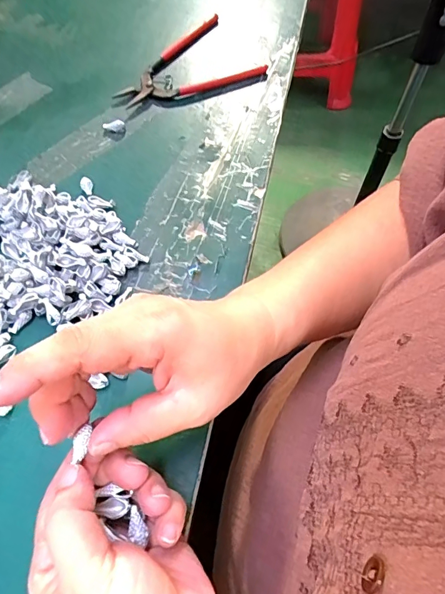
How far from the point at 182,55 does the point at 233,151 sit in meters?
0.151

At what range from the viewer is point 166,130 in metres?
0.400

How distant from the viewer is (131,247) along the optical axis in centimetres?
33.6

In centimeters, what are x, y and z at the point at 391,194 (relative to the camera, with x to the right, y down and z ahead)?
(11.9, -7.2, 29.8)

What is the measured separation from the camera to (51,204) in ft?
1.140

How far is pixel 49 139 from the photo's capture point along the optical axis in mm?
400

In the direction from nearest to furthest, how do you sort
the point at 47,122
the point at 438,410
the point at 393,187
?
the point at 438,410 → the point at 393,187 → the point at 47,122

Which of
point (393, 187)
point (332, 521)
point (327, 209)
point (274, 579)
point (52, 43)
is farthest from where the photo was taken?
point (327, 209)

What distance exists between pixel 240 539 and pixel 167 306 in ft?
0.658

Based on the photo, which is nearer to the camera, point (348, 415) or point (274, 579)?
point (348, 415)

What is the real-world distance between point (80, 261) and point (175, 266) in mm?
71

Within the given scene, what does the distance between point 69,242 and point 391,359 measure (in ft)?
0.791

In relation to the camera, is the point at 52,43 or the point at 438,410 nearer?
the point at 438,410

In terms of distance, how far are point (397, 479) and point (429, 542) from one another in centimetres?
2.4

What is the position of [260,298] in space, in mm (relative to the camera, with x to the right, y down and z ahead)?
(22, 1, 240)

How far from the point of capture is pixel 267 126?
15.87 inches

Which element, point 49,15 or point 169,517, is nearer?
point 169,517

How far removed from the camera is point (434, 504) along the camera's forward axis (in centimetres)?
15.1

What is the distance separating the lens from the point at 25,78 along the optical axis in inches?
17.25

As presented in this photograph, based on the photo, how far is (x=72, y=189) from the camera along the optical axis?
0.364 metres

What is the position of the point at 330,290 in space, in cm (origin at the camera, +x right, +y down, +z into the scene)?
(6.5, -0.4, 25.5)

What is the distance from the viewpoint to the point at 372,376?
19.6 centimetres

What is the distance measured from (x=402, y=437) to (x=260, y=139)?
305 mm
